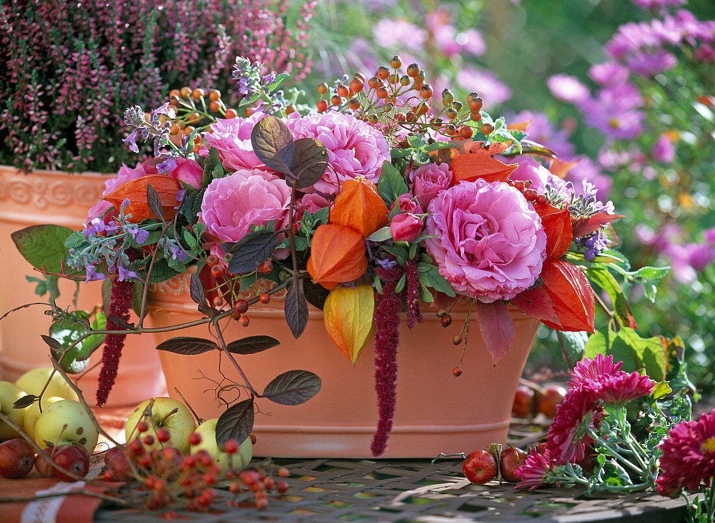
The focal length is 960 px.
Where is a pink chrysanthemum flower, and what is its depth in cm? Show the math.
Location: (573, 424)
Opposite edges: (558, 464), (589, 384)
Size in the image = sqrt((589 - 558)^2 + (464 - 384)^2) = 86 px
Actual size ≈ 6.1 cm
Depth = focal length * actual size / size in the image = 960 * 6.1 / 86 = 68.1 cm
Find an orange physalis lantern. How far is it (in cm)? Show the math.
Location: (336, 255)
Opposite edges: (327, 288), (345, 227)
Size in the image = sqrt((345 - 327)^2 + (288 - 227)^2) = 64 px
Actual size ≈ 4.4 cm
Depth = focal length * actual size / size in the image = 960 * 4.4 / 64 = 66.0 cm
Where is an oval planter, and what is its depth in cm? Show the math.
Location: (350, 386)
Opposite edges: (161, 360), (513, 400)
Size in the image = sqrt((513 - 161)^2 + (400 - 360)^2) = 354 px
Actual size ≈ 27.7 cm
Depth = focal length * actual size / size in the image = 960 * 27.7 / 354 = 75.1 cm
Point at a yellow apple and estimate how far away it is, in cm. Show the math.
Location: (163, 420)
Opposite edges: (127, 420), (195, 425)
Size in the image = sqrt((195 - 127)^2 + (425 - 420)^2) = 68 px
Actual size ≈ 5.1 cm
Depth = focal length * actual size / size in the image = 960 * 5.1 / 68 = 72.0 cm
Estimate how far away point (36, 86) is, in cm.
81.9
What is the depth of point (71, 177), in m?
0.850
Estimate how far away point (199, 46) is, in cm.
89.8
